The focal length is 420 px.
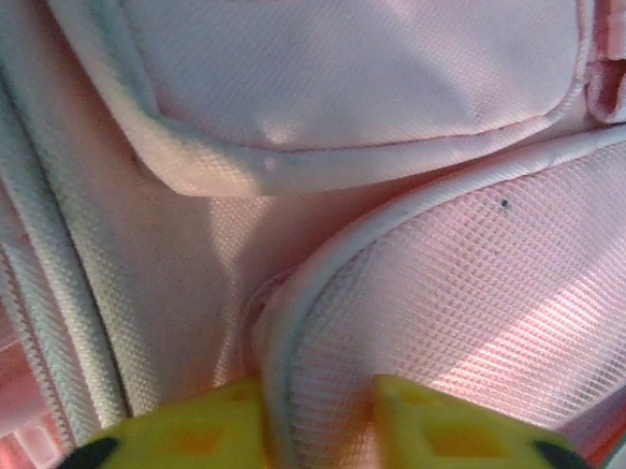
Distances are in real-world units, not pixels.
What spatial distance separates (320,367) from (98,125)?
5.9 cm

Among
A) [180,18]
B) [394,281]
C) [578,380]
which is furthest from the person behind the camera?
[578,380]

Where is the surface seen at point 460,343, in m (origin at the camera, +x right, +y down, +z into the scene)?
(0.035, 0.026, 0.098)

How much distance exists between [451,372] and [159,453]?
0.07 metres

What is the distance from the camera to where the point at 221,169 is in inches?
2.68

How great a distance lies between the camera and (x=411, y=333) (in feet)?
0.30

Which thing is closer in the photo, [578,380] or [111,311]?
[111,311]

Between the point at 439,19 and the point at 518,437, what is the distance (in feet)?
0.25

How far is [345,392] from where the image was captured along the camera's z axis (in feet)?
0.28

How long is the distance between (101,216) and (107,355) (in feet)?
0.09

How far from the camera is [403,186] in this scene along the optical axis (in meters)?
0.10

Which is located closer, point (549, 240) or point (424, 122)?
point (424, 122)

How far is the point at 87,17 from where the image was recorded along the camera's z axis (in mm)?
60

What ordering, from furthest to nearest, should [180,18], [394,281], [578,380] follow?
[578,380] → [394,281] → [180,18]

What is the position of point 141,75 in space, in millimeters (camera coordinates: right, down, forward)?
(-26, -24, 64)

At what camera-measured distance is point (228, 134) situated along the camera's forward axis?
0.221 ft

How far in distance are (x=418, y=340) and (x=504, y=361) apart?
30mm

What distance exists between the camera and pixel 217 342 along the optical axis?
8.7 cm

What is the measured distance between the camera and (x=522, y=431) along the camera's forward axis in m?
0.06

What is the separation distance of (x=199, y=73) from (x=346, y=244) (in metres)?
0.04

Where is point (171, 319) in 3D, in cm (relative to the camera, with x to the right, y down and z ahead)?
(-2.8, 1.7, 8.2)

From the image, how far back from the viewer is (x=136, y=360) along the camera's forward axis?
79mm
